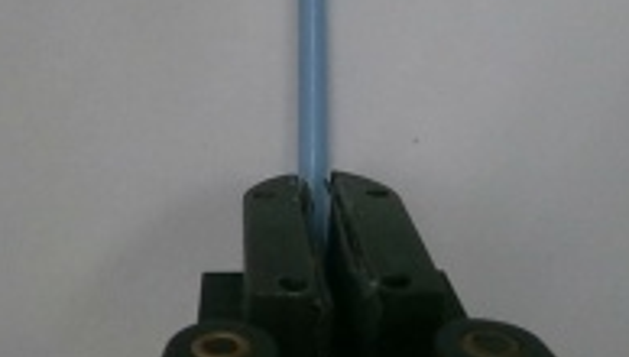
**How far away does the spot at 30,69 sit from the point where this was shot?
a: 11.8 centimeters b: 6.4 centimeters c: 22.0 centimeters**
a: 11.8 centimeters

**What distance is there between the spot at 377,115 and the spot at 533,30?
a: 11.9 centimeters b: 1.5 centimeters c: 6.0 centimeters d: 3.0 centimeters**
d: 3.0 centimeters

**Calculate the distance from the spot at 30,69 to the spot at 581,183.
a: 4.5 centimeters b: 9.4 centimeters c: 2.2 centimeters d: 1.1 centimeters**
b: 9.4 centimeters

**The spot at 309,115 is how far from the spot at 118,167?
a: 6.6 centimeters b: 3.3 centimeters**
b: 3.3 centimeters

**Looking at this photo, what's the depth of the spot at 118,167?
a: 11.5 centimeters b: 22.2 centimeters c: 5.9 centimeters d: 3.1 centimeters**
a: 11.5 centimeters

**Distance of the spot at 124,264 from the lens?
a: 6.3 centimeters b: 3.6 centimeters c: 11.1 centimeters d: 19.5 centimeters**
c: 11.1 centimeters

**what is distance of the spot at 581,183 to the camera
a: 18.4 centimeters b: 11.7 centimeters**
b: 11.7 centimeters

